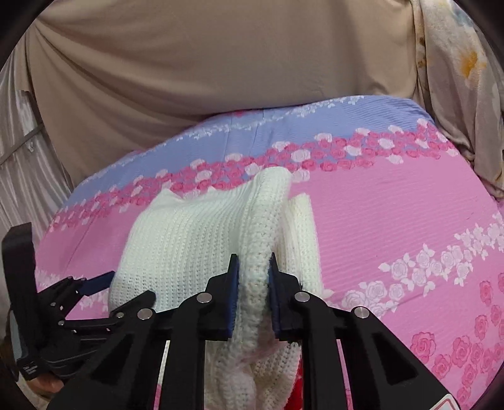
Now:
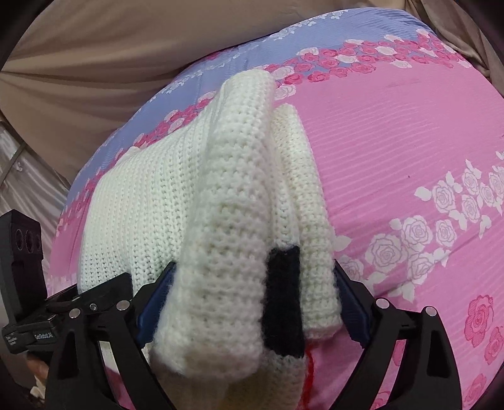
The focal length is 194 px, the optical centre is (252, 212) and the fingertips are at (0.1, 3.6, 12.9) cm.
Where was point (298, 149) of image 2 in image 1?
[308, 231]
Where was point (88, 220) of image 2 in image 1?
[129, 247]
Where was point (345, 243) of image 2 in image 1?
[330, 294]
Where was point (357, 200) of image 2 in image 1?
[340, 269]
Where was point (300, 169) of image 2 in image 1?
[309, 246]
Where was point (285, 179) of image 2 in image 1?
[296, 252]
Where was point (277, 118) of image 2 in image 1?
[297, 205]
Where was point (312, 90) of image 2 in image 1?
[321, 179]
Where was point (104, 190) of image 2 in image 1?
[148, 228]
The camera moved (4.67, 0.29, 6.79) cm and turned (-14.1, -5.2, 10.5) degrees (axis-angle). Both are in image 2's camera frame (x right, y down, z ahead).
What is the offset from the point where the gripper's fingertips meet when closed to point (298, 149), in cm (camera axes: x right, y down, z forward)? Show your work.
Same point in image 1: (308, 231)
Lens distortion: small
Corrected for the turn = (308, 231) rotated by (14.1, 5.2, -10.5) degrees = (327, 170)
Parallax in x = 327 - 298 = 29 px
Pixels from centre = 327 - 252 = 75 px
Depth = (focal length × move right - pixels from centre × move ahead) / parallax = (194 × 4.67 - 75 × 6.79) / 29 = (905.98 - 509.25) / 29 = 396.73 / 29 = 13.7 cm
Right of the camera ≈ 3.4 cm
Down from the camera ≈ -4.7 cm
Offset = (right, down, depth) - fingertips = (3.4, -4.7, 13.7) - (0.1, 3.6, 12.9) = (3.3, -8.3, 0.8) cm
Between the fingers? no
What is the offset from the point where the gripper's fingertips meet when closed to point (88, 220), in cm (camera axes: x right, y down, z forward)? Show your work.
Same point in image 1: (129, 247)
Lens distortion: too large to triangulate
Depth by eye ≈ 14.3 cm
Right of the camera ≈ -16.5 cm
Down from the camera ≈ 0.8 cm
Offset = (right, down, depth) - fingertips = (-16.5, 0.8, 14.3) - (0.1, 3.6, 12.9) = (-16.6, -2.8, 1.4) cm
Between the fingers? no
